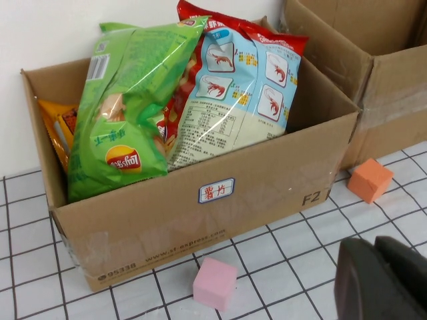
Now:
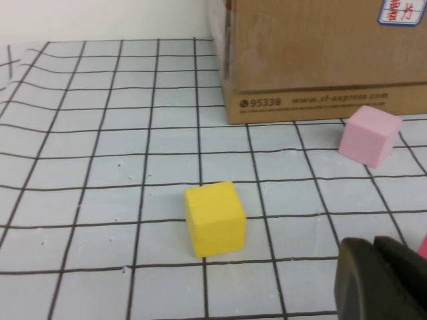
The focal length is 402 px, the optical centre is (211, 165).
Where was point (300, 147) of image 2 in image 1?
[161, 302]
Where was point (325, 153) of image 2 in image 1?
[183, 304]
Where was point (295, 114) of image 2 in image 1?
[152, 265]
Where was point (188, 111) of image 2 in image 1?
[51, 281]
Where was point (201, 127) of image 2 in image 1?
[67, 302]
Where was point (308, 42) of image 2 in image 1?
[144, 231]
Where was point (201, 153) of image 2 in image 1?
out of view
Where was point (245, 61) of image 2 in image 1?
[91, 260]
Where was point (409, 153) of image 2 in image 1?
[250, 281]
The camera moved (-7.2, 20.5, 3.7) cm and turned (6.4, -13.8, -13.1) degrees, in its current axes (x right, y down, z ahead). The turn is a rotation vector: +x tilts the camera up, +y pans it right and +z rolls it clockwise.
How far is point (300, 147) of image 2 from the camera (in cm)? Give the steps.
Same point in image 1: (161, 302)
Lens distortion: small
Without the rotation = (161, 302) rotated by (-6.4, 13.8, 13.1) degrees = (221, 348)
Parallax in y = 348 - 147 = 201 px
Pixels from centre = 348 - 165 = 183 px
Depth = (focal length * move down - pixels from centre * move ahead) / parallax = (402 * 20.5 - 183 * 3.7) / 201 = (8241 - 677.1) / 201 = 7563.9 / 201 = 37.6 cm
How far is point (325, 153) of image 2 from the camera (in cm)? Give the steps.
Same point in image 1: (183, 304)
Lens distortion: small
Without the rotation = (183, 304) rotated by (-6.4, 13.8, 13.1) degrees = (243, 357)
Parallax in y = 357 - 153 = 204 px
Pixels from centre = 357 - 165 = 192 px
Depth = (focal length * move down - pixels from centre * move ahead) / parallax = (402 * 20.5 - 192 * 3.7) / 204 = (8241 - 710.4) / 204 = 7530.6 / 204 = 36.9 cm
